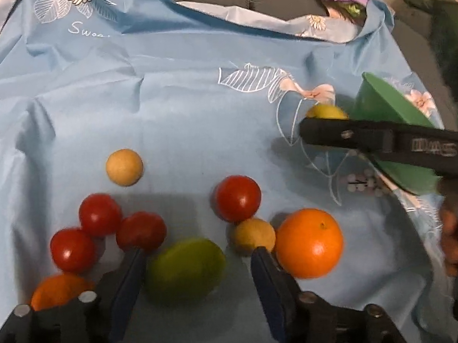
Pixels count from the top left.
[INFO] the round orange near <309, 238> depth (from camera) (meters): 0.123
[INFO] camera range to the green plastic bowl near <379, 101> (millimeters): 200
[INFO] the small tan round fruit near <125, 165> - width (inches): 1.0
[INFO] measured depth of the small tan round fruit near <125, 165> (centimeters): 15.1
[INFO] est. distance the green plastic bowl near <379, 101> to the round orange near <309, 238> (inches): 8.2
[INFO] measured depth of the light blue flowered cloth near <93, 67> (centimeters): 20.8
